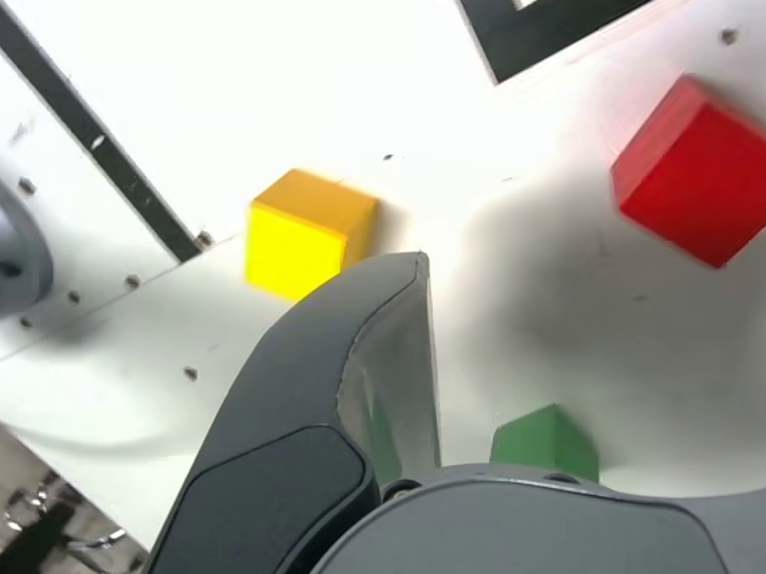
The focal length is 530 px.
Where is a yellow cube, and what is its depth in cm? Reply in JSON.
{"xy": [311, 223], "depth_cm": 20.0}
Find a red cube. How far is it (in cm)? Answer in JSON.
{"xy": [702, 178], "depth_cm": 15.6}
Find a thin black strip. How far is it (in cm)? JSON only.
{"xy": [24, 53], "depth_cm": 23.2}
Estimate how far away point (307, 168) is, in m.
0.231
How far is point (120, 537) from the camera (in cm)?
200.3
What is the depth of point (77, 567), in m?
2.248
